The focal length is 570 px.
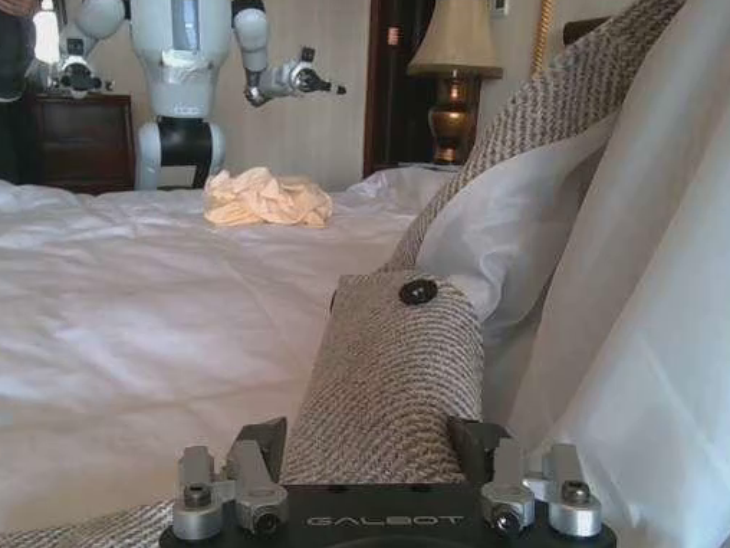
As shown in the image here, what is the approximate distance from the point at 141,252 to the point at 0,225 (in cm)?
36.7

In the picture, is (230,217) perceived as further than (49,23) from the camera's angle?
No

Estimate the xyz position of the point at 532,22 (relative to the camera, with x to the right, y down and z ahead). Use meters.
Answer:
(0.726, -1.091, 2.551)

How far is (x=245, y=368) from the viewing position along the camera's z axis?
0.55 meters

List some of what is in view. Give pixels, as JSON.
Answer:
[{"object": "buttoned sleeve", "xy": [381, 376]}]

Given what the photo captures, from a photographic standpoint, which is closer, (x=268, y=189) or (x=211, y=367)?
(x=211, y=367)

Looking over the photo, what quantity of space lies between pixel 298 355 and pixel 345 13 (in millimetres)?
3573

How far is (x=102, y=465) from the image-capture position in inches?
14.91

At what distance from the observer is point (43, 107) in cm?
264.2

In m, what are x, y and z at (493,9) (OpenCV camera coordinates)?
(0.604, -1.244, 2.760)

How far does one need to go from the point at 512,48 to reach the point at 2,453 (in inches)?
107.58

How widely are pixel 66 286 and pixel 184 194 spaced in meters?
0.83

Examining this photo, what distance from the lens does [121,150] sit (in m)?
2.86

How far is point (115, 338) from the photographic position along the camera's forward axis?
0.58 metres

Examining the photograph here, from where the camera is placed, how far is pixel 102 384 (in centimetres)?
50.3

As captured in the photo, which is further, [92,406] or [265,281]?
[265,281]

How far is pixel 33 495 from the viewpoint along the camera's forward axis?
1.107 feet

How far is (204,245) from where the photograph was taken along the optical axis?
97.4 centimetres
